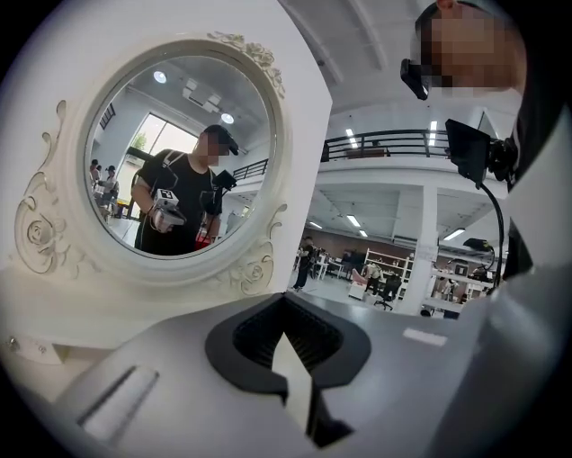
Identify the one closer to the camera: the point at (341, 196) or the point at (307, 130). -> point at (307, 130)
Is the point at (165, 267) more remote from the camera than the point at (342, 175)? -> nope
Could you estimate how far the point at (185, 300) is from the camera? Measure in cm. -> 25
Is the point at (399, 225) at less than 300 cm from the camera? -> nope
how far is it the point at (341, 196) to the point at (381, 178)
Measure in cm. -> 149
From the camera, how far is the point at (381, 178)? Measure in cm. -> 196
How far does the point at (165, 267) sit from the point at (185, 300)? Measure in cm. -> 10
